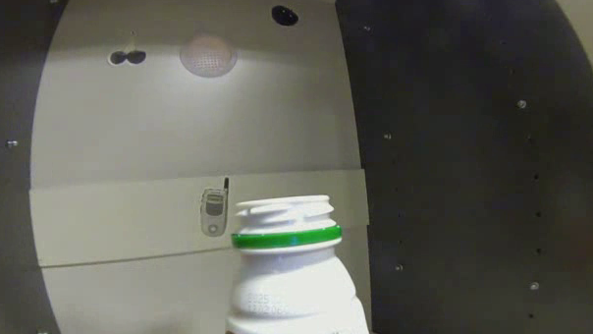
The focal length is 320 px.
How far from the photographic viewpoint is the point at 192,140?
29.0 centimetres

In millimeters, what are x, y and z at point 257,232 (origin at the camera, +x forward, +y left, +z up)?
(95, 12, -23)

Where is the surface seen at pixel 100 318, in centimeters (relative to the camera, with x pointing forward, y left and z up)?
(21.2, 18.0, -14.7)

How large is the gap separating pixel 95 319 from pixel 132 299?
4.4 centimetres

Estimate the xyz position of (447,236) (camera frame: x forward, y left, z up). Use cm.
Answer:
(26.7, -14.5, -7.1)

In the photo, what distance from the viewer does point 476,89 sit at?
235mm

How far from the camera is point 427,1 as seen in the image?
0.887ft

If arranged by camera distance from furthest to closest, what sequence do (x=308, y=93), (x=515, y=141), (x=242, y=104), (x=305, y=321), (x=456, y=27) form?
(x=308, y=93), (x=242, y=104), (x=456, y=27), (x=515, y=141), (x=305, y=321)

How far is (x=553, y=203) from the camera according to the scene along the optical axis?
0.173 metres

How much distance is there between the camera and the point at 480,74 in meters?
0.230

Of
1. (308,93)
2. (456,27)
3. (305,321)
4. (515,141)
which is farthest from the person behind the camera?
(308,93)

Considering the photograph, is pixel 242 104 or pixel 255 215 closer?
pixel 255 215

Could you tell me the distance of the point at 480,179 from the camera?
23.6 cm

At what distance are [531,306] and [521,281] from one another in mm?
27

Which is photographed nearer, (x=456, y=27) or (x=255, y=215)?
(x=255, y=215)

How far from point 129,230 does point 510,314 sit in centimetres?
34.5

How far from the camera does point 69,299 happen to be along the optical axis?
0.662 ft

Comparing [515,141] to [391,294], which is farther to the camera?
[391,294]

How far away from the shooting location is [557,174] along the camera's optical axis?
0.563 ft

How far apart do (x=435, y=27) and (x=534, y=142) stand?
6.35 inches

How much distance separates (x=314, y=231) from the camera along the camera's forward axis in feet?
0.316

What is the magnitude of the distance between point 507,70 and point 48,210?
405mm

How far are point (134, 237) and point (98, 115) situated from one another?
0.132m
